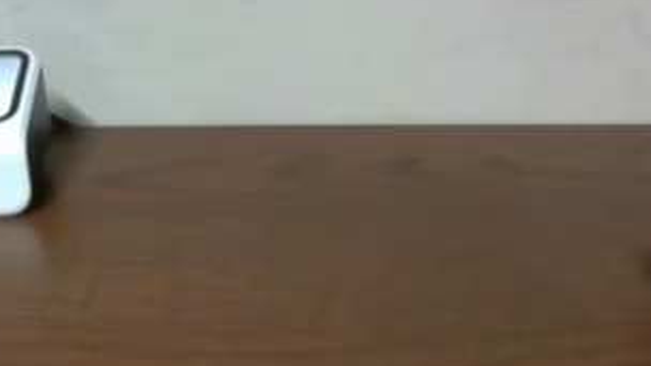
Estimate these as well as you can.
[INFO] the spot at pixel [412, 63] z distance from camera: 24 in
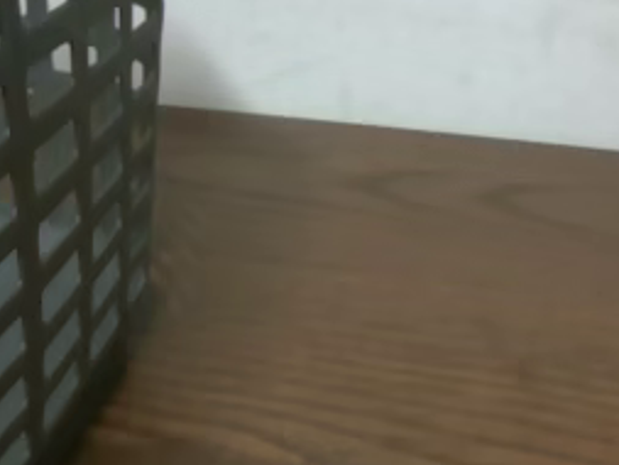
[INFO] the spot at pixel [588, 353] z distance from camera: 15 in
